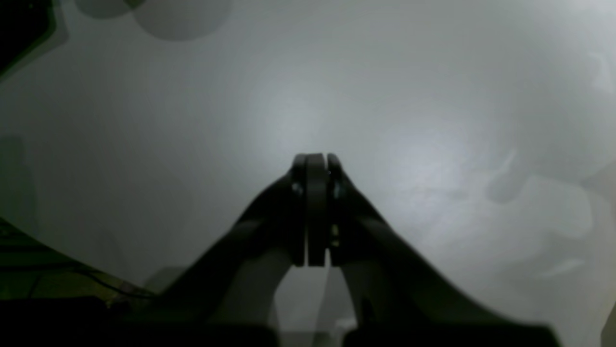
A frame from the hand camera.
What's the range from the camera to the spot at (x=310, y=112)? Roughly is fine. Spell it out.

Nine inches

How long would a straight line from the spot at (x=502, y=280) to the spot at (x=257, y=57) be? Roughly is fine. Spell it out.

Eleven inches

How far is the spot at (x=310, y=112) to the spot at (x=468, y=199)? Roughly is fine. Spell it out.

Six inches

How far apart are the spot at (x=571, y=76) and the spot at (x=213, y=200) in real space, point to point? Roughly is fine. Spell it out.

Thirteen inches

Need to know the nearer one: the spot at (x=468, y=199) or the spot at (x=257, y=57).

The spot at (x=468, y=199)

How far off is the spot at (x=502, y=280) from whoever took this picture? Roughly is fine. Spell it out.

Eight inches

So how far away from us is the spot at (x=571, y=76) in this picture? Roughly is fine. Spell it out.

Nine inches

